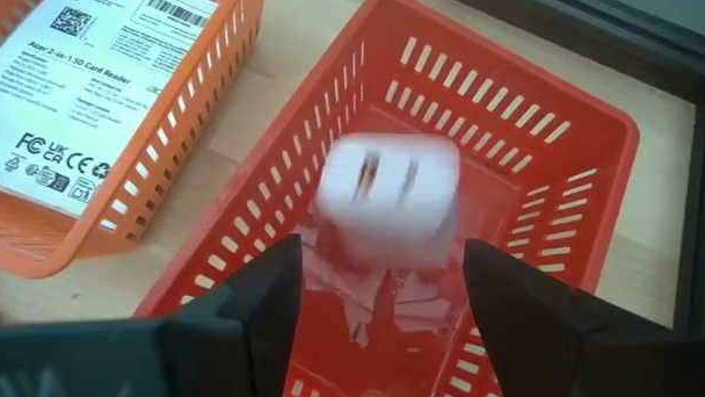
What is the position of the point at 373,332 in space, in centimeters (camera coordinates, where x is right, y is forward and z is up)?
(0.9, 15.7, -5.6)

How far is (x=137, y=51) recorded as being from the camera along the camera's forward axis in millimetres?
169

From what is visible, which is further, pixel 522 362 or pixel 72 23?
pixel 72 23

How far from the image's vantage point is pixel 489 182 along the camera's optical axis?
18.3cm

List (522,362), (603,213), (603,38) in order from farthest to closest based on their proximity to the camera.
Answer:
(603,38), (603,213), (522,362)

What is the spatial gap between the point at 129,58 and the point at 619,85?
0.845 ft

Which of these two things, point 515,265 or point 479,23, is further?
point 479,23

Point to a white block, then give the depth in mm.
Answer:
(386,201), 116 mm

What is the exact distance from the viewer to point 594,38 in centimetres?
20.8

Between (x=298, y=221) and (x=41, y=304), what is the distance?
0.105 m

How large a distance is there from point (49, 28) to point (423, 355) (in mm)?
216

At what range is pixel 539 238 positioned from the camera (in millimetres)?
150

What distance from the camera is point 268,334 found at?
0.244 ft

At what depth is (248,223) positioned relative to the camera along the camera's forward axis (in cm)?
12.6

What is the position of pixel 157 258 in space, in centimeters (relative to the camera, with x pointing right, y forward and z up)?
(-8.2, 15.9, -2.5)

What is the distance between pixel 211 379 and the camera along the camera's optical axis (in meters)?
0.051

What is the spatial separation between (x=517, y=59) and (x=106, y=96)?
0.557 feet

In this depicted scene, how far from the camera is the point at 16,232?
4.77 inches

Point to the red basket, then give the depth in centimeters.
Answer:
(532, 128), 16.0 centimeters
